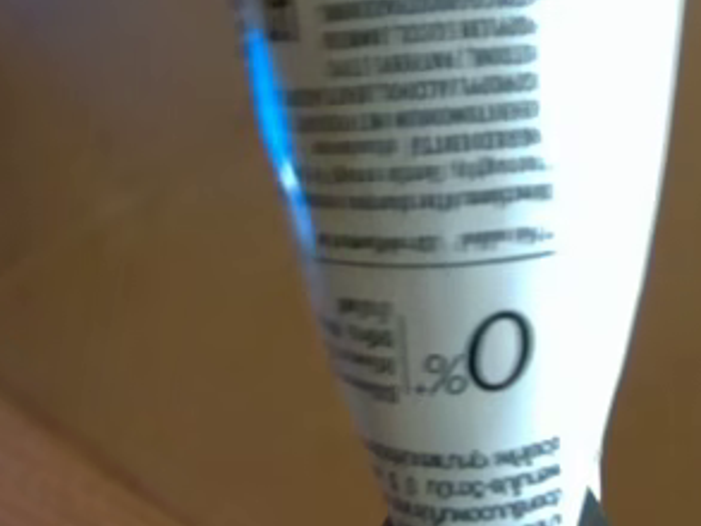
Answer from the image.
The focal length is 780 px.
Estimate the distance that separates the spot at pixel column 364, row 8 and the spot at pixel column 161, row 225. Use inches. Use a full sentence.
From the spot at pixel column 364, row 8 to the spot at pixel column 161, row 225 it is 12.5 inches.
Quick one: depth of the spot at pixel column 161, row 225? Use inches. Use a full sentence.
The spot at pixel column 161, row 225 is at a depth of 14.2 inches.
Which of the spot at pixel column 364, row 8 and the spot at pixel column 250, row 417 is the camera farther from? Use a full sentence.
Of the spot at pixel column 364, row 8 and the spot at pixel column 250, row 417, the camera is farther from the spot at pixel column 250, row 417.
